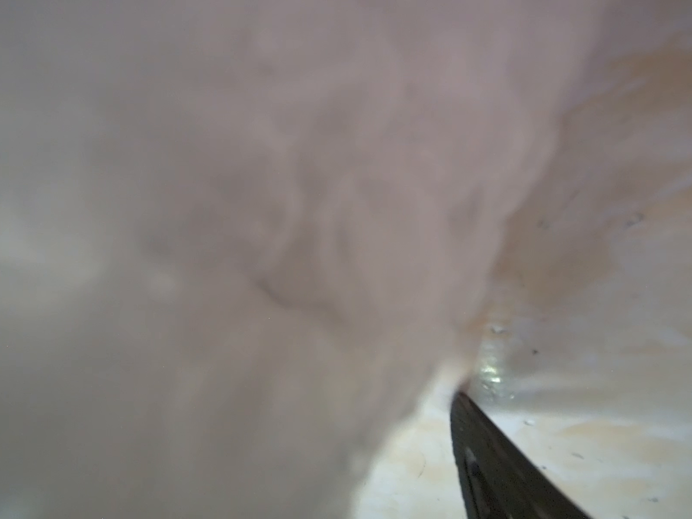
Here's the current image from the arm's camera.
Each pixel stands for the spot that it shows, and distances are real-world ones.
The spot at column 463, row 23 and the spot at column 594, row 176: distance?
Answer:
Around 36 mm
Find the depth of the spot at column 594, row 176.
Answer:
Around 54 mm
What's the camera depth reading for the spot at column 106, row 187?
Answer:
Around 82 mm
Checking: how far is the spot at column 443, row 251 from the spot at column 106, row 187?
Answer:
Around 93 mm
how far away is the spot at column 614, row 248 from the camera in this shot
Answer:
Around 60 mm
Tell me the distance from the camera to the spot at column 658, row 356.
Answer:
Around 70 mm
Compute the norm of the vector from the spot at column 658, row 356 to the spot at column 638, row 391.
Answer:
Around 12 mm
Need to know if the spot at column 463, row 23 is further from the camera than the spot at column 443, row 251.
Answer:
No
